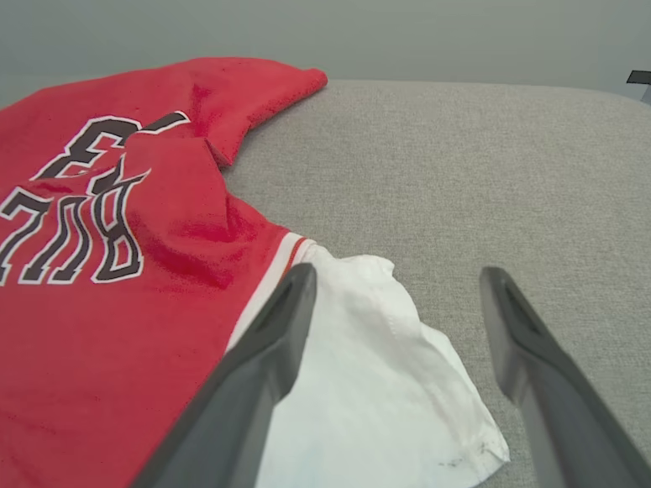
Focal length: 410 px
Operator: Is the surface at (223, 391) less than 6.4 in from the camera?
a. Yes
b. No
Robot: a
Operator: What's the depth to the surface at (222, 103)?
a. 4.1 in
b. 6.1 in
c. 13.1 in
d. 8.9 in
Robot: c
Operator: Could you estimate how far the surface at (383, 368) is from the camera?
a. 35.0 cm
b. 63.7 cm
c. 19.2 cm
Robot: c
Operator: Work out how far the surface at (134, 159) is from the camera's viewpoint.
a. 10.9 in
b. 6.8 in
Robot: a
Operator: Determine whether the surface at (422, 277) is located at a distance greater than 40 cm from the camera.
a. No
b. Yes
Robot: a
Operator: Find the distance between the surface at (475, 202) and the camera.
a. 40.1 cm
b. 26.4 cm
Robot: b
